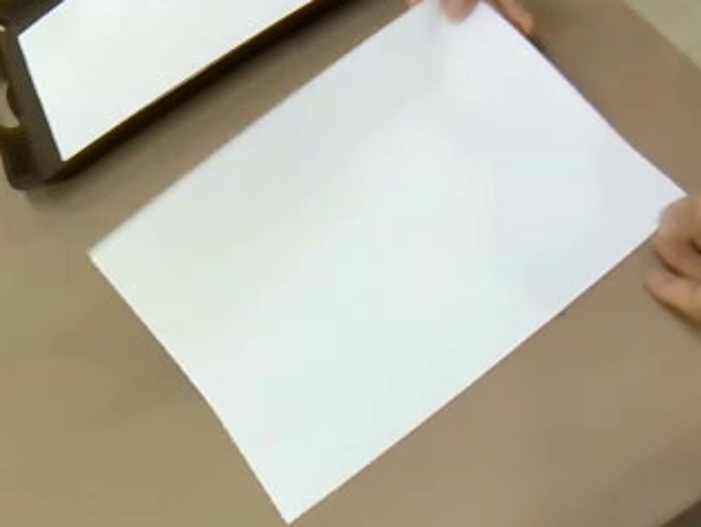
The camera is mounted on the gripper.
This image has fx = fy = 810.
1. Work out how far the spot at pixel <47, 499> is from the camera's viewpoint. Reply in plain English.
The camera is 47.0 centimetres from the spot at pixel <47, 499>.
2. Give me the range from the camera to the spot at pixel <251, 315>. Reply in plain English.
Somewhere near 48.9 centimetres.
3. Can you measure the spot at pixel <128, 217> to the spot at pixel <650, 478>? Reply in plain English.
Roughly 38.6 centimetres in a straight line.
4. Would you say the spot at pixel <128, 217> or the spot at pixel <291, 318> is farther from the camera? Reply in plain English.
The spot at pixel <128, 217> sits farther back.
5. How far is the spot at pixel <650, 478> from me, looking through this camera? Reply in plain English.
Approximately 37.6 centimetres.
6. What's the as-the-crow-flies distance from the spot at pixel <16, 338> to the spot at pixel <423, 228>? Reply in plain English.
That's roughly 29.6 centimetres.
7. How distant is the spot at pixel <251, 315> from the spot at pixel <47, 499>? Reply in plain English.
17.6 centimetres
